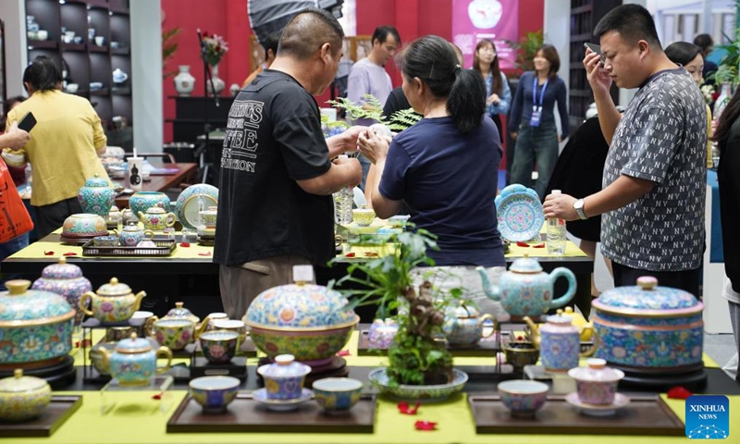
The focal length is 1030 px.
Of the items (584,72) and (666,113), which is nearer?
(666,113)

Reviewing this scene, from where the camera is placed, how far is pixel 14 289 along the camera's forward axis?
2.26m

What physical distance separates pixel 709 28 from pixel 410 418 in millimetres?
8353

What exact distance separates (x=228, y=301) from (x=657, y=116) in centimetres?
141

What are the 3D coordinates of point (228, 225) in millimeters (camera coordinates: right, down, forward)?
(-421, 10, 3074)

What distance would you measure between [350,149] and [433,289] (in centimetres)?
125

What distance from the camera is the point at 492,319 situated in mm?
2520

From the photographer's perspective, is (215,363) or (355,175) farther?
(355,175)

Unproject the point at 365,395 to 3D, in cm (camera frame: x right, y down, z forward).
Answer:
(-1, 37, 218)

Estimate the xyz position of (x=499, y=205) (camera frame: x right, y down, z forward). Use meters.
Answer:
(0.53, -0.07, 4.20)

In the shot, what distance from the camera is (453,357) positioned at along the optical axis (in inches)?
97.2

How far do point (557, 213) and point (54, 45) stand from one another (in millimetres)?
6931

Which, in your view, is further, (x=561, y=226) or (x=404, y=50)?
(x=561, y=226)

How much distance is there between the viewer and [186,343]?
2498mm

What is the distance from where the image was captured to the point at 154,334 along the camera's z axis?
8.25 ft

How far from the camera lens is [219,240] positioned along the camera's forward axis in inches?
123

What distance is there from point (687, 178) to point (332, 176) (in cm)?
108

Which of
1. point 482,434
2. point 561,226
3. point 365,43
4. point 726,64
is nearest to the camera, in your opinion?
point 482,434

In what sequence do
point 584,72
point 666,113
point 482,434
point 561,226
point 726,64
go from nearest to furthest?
point 482,434
point 666,113
point 561,226
point 726,64
point 584,72

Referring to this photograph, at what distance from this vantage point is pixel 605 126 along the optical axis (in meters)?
3.63

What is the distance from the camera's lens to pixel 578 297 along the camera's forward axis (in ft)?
13.1

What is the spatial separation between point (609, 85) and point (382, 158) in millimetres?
848

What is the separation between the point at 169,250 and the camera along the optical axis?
3.93 meters
